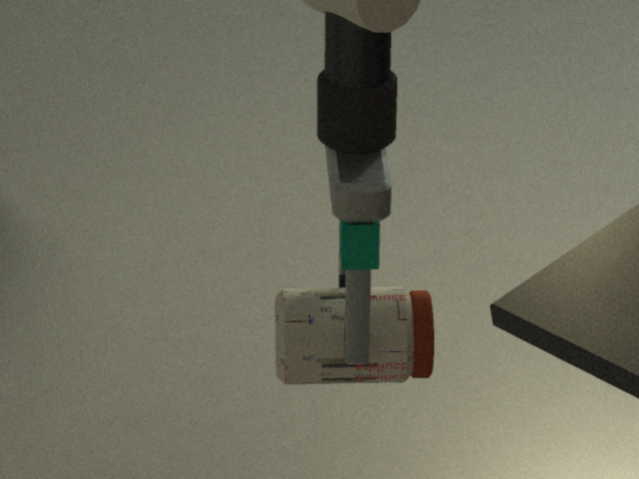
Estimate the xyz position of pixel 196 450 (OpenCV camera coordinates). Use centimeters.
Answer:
(-20.0, 34.3, 290.2)

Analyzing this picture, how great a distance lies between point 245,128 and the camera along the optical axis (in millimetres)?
3776

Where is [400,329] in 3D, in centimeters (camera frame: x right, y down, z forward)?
(5.9, 6.5, 129.1)

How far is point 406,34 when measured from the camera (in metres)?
3.997

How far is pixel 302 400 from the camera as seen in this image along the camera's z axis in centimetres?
295.9

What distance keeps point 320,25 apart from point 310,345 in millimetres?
2886

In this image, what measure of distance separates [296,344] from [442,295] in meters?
1.860

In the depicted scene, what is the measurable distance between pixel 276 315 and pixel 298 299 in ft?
0.065

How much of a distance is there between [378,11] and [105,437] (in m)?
1.915

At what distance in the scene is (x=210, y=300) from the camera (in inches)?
128.22

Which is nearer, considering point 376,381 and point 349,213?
point 349,213

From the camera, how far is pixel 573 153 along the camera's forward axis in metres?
3.445

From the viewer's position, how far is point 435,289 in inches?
124.07

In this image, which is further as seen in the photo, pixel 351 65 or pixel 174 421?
pixel 174 421

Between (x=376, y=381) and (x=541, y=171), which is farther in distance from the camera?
(x=541, y=171)

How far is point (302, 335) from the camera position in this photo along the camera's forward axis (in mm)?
1288

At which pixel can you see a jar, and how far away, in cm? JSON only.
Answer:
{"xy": [322, 336], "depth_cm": 128.8}

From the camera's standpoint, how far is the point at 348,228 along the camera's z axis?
1212 millimetres
